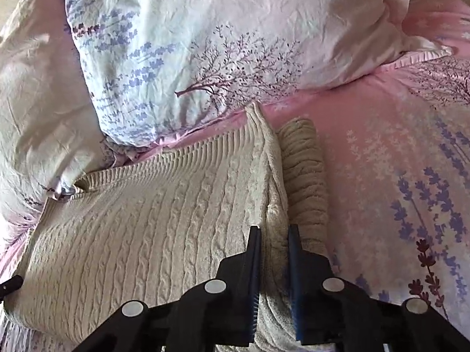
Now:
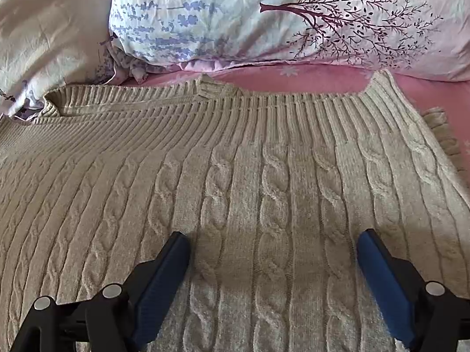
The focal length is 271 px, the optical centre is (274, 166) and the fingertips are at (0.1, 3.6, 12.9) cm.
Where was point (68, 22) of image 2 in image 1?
[75, 133]
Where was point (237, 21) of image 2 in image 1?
[168, 107]
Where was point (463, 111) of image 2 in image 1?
[354, 104]
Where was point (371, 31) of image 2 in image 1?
[251, 79]
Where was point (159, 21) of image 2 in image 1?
[126, 121]
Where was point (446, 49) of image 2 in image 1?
[318, 62]
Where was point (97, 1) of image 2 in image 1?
[89, 116]
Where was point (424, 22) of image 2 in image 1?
[285, 53]
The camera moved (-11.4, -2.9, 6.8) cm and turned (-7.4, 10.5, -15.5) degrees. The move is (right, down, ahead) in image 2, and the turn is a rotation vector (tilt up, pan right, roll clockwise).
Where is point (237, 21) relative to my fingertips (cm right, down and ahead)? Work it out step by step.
Match in image 1: (168, 107)
Lens distortion: too large to triangulate
Depth by eye: about 17.8 cm
Right of the camera: about -2.7 cm
Down from the camera: about -10.7 cm
From the fingertips = (right, down, depth) - fingertips = (-2.7, -10.7, 17.8) - (0.1, 3.6, 12.9) = (-2.8, -14.3, 4.9) cm
Between the fingers? no
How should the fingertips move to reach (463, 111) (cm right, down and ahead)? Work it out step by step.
Match in image 1: (354, 104)
Lens distortion: too large to triangulate
Depth by eye: about 19.1 cm
Right of the camera: about 16.5 cm
Down from the camera: about -4.8 cm
From the fingertips = (right, down, depth) - fingertips = (16.5, -4.8, 19.1) - (0.1, 3.6, 12.9) = (16.4, -8.4, 6.2) cm
Between the fingers? no
